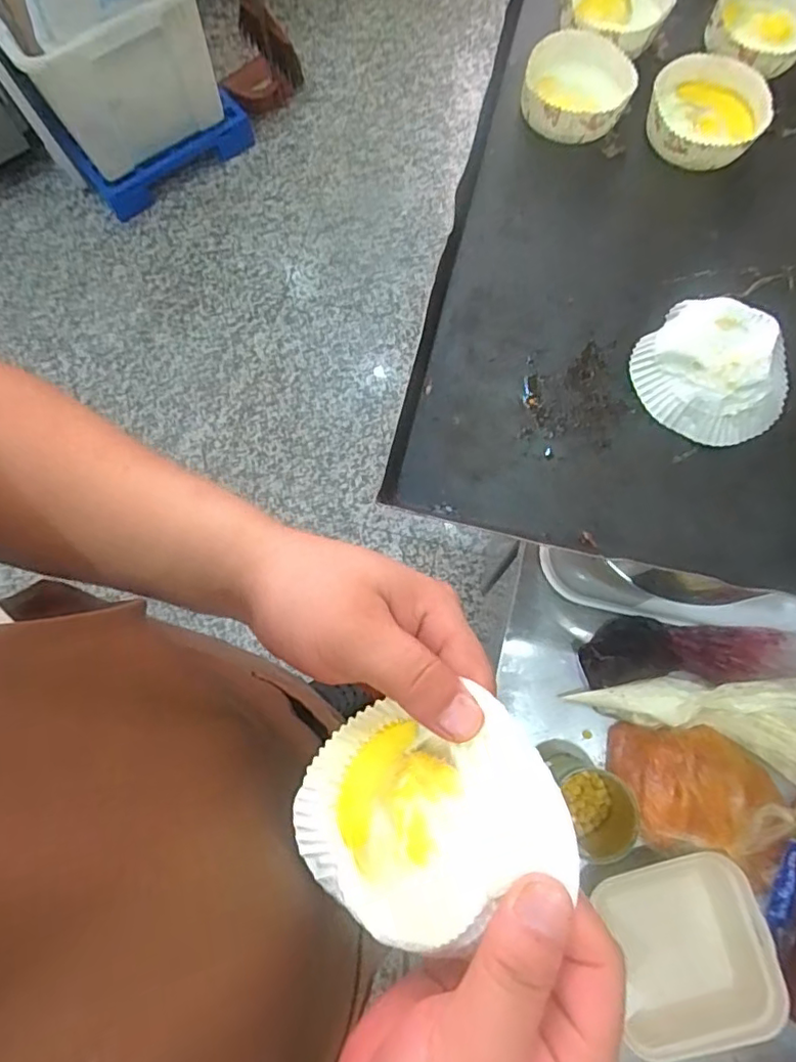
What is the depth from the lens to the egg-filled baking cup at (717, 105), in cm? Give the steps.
Edge pixels: (647, 114), (774, 113)
True span parallel to the image plane ≈ 10.8 cm
Apparent span = √((774 - 647)² + (114 - 113)²) = 127 px
Focal length ≈ 580 px
Depth = focal length · true span / apparent span = 580 · 10.8 / 127 = 49.3 cm
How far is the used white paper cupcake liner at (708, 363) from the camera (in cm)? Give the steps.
Edge pixels: (629, 375), (788, 375)
True span parallel to the image plane ≈ 11.7 cm
Apparent span = 788 - 629 = 159 px
Depth = focal length · true span / apparent span = 580 · 11.7 / 159 = 42.7 cm
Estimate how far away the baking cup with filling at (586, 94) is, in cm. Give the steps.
Edge pixels: (522, 86), (637, 86)
True span parallel to the image plane ≈ 10.0 cm
Apparent span = 637 - 522 = 115 px
Depth = focal length · true span / apparent span = 580 · 10.0 / 115 = 50.4 cm
